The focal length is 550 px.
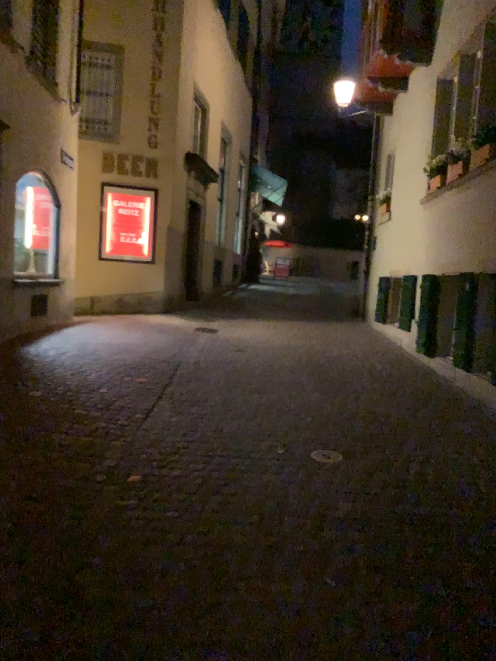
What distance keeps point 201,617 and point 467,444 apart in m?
2.72

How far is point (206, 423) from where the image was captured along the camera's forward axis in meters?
4.21

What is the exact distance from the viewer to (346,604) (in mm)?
2102

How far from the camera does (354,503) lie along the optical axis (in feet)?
9.81

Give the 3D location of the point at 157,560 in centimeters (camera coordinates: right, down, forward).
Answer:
(-38, 101, 235)

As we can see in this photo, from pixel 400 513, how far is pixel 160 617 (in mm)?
1413

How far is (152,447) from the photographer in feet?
12.2

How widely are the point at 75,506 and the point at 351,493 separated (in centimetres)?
149

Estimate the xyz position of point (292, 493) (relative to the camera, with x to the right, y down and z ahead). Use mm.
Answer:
(250, 945, 3076)

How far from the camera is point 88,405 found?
14.7ft

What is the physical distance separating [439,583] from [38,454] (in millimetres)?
2313

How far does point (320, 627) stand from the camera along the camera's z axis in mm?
1947

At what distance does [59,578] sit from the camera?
86.6 inches

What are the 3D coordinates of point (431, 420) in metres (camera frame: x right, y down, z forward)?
(1.52, 0.81, 4.57)

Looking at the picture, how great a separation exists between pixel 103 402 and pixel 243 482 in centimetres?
181

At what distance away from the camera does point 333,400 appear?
495cm

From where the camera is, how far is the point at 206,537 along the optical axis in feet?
8.44
